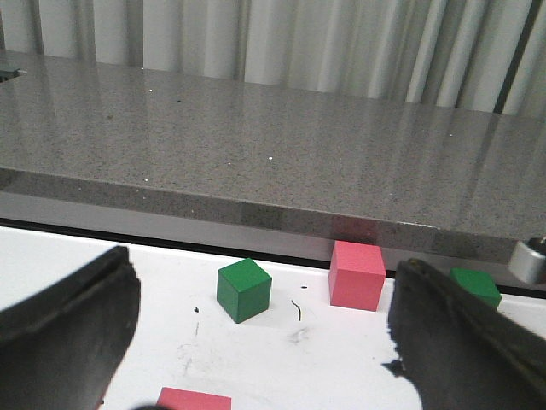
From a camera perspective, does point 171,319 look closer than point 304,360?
No

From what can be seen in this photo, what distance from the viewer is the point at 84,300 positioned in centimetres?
8.1

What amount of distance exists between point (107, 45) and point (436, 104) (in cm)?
89.3

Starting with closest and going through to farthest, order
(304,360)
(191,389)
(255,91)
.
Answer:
1. (191,389)
2. (304,360)
3. (255,91)

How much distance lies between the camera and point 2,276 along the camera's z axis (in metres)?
0.533

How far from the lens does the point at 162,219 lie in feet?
1.966

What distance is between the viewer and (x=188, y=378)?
1.407 ft

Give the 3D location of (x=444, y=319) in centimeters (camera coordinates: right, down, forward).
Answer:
(3.5, 2.8, 8.7)

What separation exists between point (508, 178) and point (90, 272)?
78.1cm

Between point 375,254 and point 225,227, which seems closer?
point 375,254

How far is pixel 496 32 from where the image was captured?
1015 millimetres

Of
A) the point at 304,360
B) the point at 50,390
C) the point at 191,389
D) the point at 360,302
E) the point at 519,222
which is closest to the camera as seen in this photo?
the point at 50,390

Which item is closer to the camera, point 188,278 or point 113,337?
point 113,337

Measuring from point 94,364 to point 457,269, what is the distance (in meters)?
0.551

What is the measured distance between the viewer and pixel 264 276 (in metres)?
0.503

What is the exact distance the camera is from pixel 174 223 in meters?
0.600

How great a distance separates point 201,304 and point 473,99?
3.029 feet

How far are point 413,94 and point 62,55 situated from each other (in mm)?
957

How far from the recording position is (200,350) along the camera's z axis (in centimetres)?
46.1

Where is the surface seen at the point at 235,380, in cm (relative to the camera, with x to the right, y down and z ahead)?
(-4.0, 19.9, 43.2)

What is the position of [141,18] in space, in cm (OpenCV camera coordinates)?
(-35.0, -44.2, 111.2)

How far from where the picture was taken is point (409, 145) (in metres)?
0.821

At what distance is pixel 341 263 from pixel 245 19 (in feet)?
2.563
